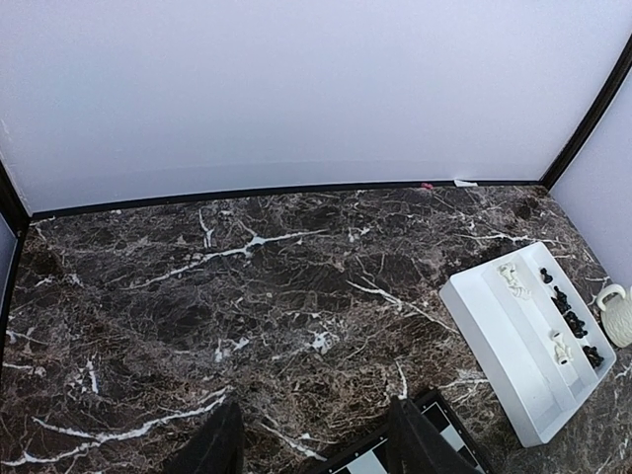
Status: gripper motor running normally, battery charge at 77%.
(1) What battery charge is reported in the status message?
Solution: 77%
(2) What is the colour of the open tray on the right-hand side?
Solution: White
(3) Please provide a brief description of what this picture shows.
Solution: A robot gripper is positioned above a tabletop enclosed by pale panels, with a container of small black and white pieces, a cup and part of a framed board in view.
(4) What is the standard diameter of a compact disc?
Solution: 12 centimetres
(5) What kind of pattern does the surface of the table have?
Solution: Veined marble
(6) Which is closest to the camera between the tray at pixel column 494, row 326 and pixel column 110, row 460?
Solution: pixel column 110, row 460
